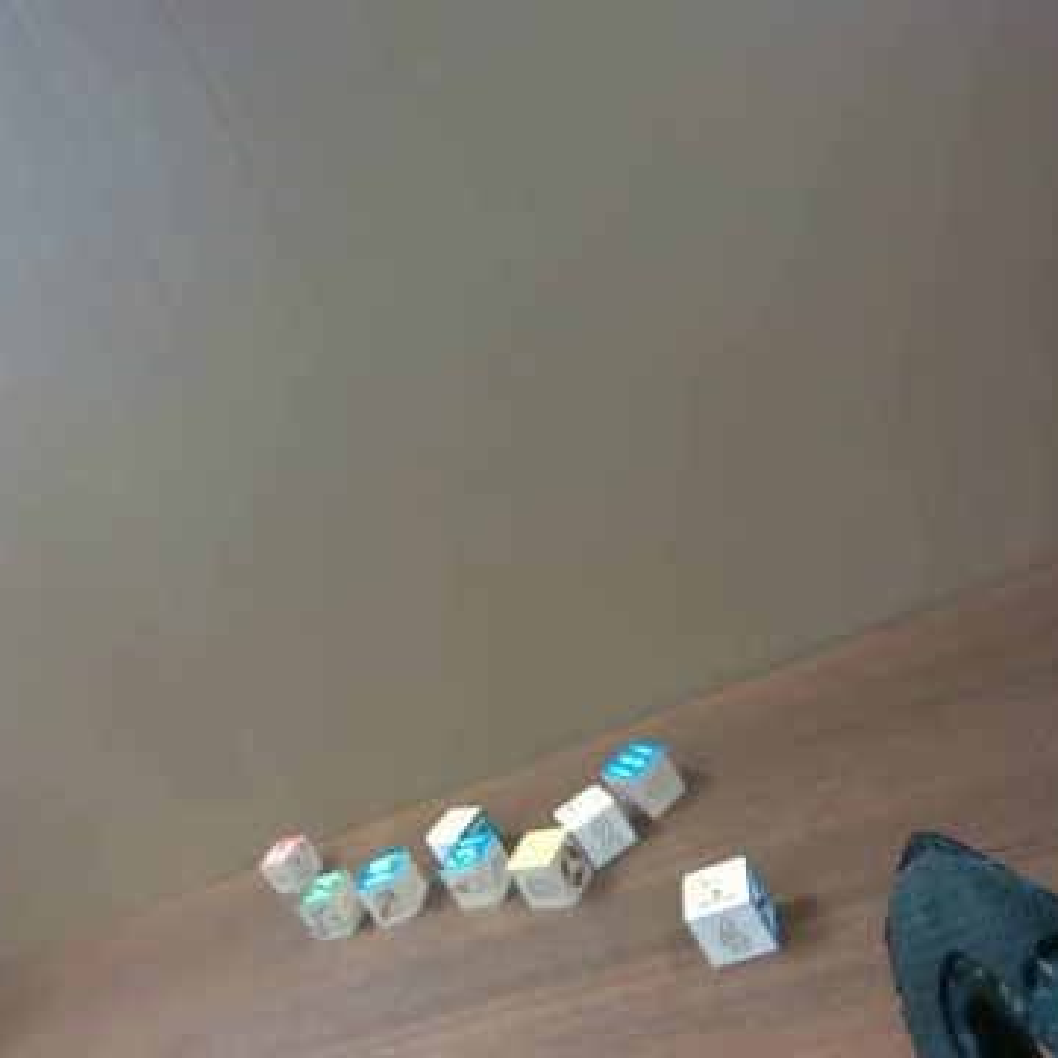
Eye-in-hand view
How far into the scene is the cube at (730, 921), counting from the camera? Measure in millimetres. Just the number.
408
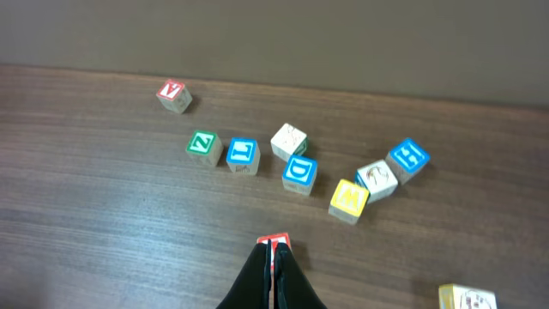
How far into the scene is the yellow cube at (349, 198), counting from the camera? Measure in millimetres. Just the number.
271
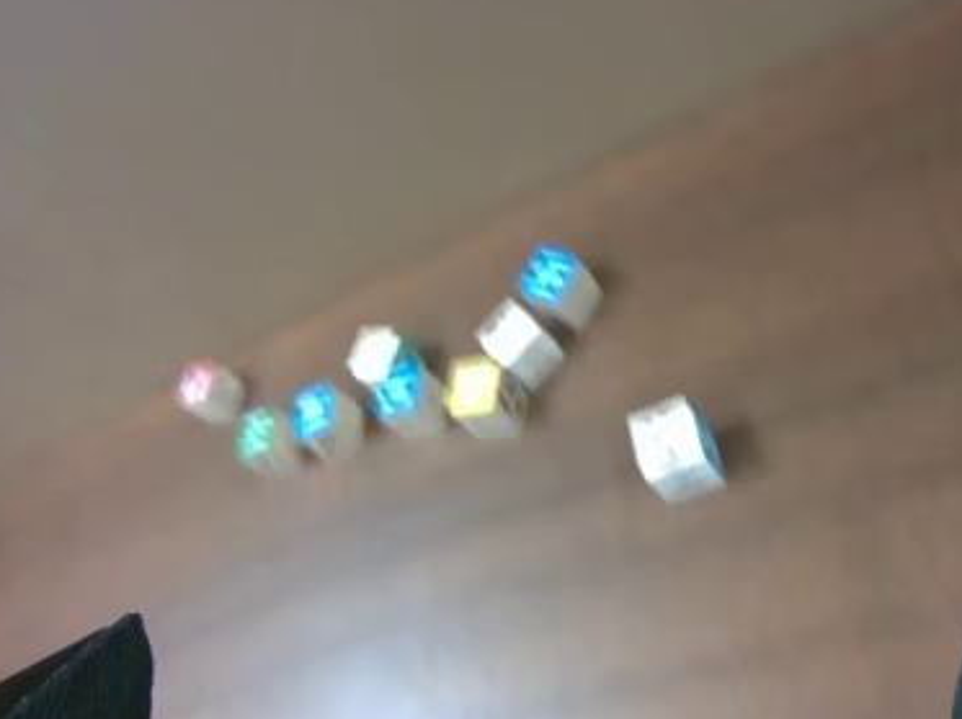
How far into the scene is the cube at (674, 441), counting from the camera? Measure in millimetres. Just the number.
387
